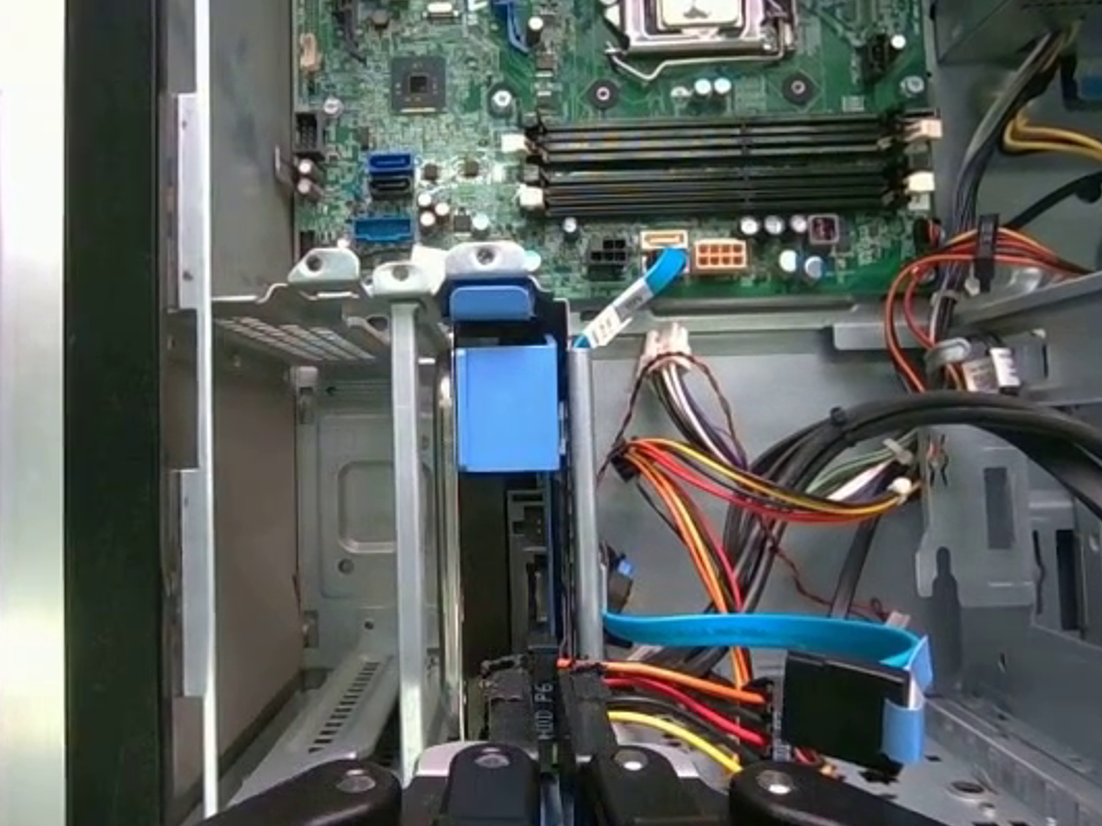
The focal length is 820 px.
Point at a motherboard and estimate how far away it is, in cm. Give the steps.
Location: (599, 75)
Opposite edges: (299, 94), (926, 94)
Size in pixels = 926 - 299 = 627 px
Real size ≈ 24.7 cm
Distance = focal length * real size / size in pixels = 820 * 24.7 / 627 = 32.3 cm
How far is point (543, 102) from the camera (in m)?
0.322
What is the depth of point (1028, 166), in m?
0.324
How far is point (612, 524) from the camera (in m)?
0.321
